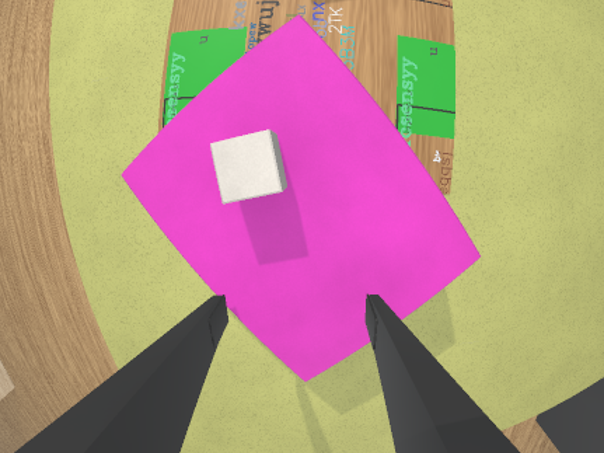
[request] Find the depth of the box located at <327, 209>. (Unit: cm)
[reply] 12.7
[request] What's the range from the camera to the block located at <248, 166>, in cm?
[reply] 10.3
[request] Please identify which of the point at <35, 44> and the point at <503, 397> is nearest the camera.
[reply] point at <503, 397>
[request] What distance is the point at <76, 101> from the camera at, in cm?
[reply] 18.8
[request] I need to know which is nearer the camera, the point at <121, 190> or the point at <34, 164>.
[reply] point at <121, 190>
[request] how far is it the point at <503, 397> to the box located at <327, 209>
(Unit: cm)
[reply] 29.1
